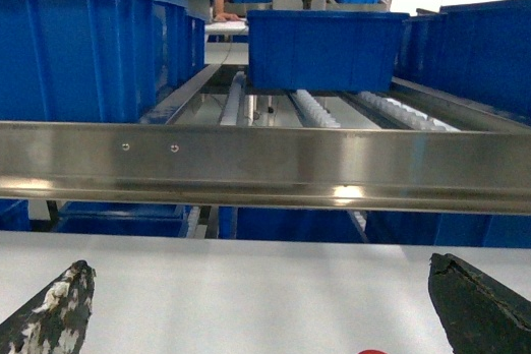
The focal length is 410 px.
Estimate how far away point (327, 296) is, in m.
0.476
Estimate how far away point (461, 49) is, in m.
0.786
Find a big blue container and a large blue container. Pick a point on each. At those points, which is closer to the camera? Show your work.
Big blue container: pixel (335, 51), depth ≈ 89.4 cm
Large blue container: pixel (74, 51), depth ≈ 44.3 cm
Comparison: 44.3 < 89.4
Closer: large blue container
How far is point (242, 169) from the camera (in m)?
0.477
